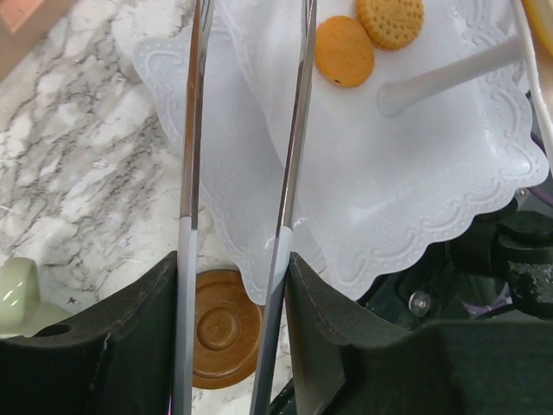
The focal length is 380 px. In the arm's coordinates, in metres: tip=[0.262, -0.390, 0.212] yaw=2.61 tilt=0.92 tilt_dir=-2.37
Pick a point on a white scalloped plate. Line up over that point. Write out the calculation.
White scalloped plate: pixel (418, 173)
Spot straight below the gripper: (169, 234)
Error right in the picture ~ 0.145 m
Error up in the picture ~ 0.045 m
Picture right, in the arm's axes = (cos(yaw), sin(yaw)) = (cos(2.61), sin(2.61)) = (-0.862, 0.507)
Picture up, in the arm's axes = (-sin(yaw), cos(yaw)) = (-0.507, -0.862)
Move = error right * picture right + error up * picture up = 0.145 * (-0.862, 0.507) + 0.045 * (-0.507, -0.862) = (-0.148, 0.035) m
Target = tip + move = (0.262, -0.390) + (-0.148, 0.035) = (0.114, -0.355) m
Distance to move = sqrt((-0.148)**2 + 0.035**2) = 0.152 m
Lined up before the move (within 0.02 m)? 0.152 >= 0.02, so no
